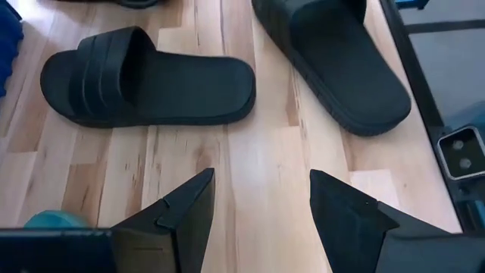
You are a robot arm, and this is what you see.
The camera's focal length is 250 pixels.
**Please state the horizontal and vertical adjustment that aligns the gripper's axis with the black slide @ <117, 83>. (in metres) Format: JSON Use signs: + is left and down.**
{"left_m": 0.139, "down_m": -0.024}

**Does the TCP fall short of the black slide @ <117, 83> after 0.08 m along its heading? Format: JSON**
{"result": true}

